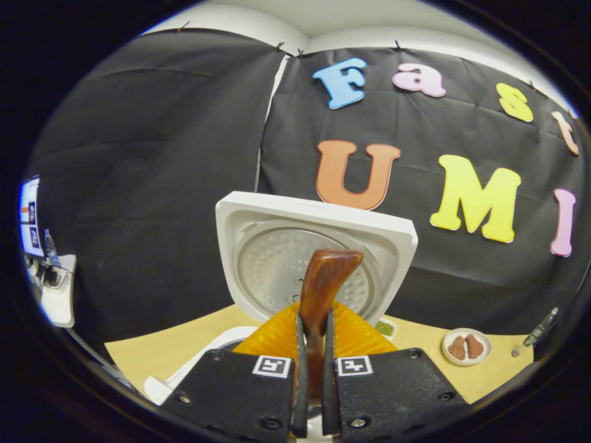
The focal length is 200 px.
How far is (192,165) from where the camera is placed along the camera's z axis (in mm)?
692

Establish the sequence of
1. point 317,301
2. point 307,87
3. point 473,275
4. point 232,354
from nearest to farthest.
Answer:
point 232,354
point 317,301
point 473,275
point 307,87

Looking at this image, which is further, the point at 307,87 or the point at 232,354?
the point at 307,87

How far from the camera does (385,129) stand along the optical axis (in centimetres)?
63.6

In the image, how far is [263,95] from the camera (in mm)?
798

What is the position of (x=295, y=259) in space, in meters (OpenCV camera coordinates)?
(0.000, 0.047, 0.210)

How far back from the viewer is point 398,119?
0.604 meters

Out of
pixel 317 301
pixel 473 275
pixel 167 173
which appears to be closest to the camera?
pixel 317 301

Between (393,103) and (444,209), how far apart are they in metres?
0.538

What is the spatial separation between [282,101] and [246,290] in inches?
39.53

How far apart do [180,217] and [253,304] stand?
65.8 cm

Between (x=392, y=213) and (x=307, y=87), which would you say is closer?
(x=392, y=213)

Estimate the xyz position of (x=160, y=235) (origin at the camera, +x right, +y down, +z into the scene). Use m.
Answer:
(-0.606, 0.068, 0.726)

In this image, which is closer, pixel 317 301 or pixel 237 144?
pixel 317 301

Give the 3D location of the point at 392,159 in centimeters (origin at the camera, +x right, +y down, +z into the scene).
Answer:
(35.4, -26.7, 63.0)

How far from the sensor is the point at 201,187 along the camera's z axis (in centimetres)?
74.6

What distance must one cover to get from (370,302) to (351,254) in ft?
0.439

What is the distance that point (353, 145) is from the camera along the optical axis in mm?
703

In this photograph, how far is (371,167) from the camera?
0.675 m

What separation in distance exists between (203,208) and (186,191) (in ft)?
0.378

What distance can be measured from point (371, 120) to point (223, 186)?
705 mm

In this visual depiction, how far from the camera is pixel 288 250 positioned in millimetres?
210

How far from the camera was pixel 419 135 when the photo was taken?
56.9 centimetres
